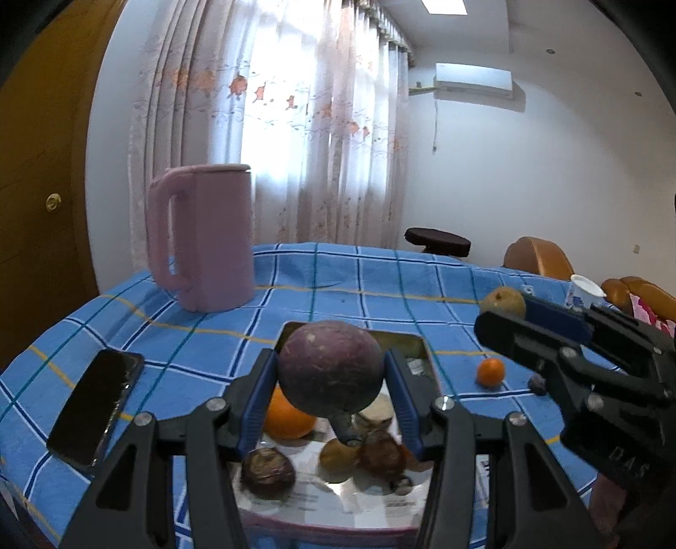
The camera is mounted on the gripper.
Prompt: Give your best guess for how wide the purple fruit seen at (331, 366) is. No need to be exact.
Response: 0.05 meters.

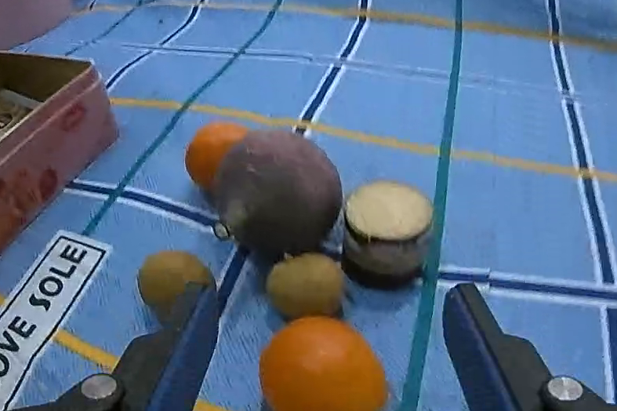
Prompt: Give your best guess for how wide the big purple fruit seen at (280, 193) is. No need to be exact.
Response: 0.05 meters.

